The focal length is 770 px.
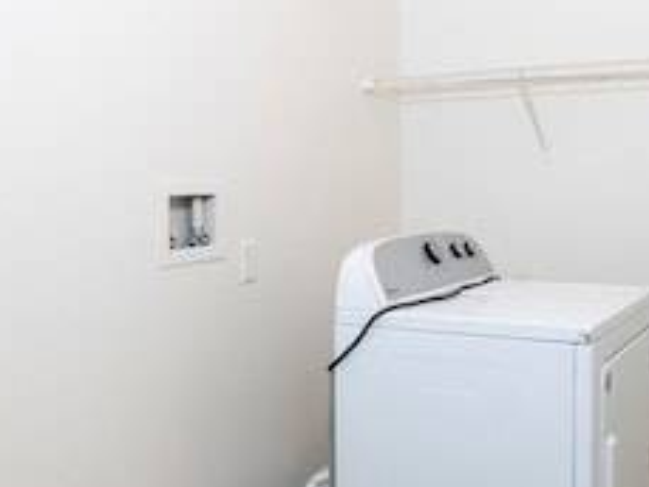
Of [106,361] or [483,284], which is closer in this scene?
[106,361]

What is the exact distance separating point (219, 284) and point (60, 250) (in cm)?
52

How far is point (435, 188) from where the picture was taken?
3.09 meters

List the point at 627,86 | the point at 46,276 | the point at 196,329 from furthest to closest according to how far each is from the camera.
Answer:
the point at 627,86, the point at 196,329, the point at 46,276

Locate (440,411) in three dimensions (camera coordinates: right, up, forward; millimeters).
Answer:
(285, -396, 1796)

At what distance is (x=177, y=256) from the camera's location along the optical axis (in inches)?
81.8

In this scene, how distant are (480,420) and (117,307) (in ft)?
2.92

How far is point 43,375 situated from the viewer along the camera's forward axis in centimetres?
177

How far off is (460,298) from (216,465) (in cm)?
82

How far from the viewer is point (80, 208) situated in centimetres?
184

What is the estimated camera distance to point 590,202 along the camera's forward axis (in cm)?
276

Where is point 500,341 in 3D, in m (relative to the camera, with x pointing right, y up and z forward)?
(0.41, -0.22, 1.70)

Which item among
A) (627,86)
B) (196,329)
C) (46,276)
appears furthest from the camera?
(627,86)

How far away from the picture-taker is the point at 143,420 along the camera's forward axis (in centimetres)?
200

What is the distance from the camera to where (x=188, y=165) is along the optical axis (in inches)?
82.8

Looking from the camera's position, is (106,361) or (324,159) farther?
(324,159)

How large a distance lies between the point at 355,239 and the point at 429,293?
35.5 inches

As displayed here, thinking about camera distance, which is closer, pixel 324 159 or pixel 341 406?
pixel 341 406

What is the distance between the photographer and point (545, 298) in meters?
1.98

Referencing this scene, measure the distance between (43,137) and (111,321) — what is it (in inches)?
17.6

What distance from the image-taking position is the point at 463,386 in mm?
1758

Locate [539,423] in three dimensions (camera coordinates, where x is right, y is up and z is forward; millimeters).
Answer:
(486, -400, 1657)

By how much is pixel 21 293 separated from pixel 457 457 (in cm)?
100
